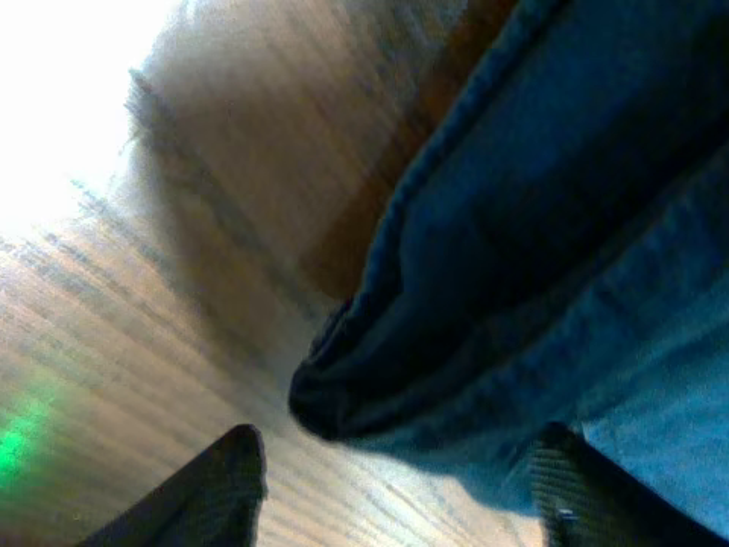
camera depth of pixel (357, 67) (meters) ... 0.062
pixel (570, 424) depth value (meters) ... 0.103
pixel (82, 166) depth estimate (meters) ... 0.066
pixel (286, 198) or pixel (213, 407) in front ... pixel (286, 198)
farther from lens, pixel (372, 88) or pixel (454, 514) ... pixel (454, 514)
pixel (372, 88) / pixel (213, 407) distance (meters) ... 0.070
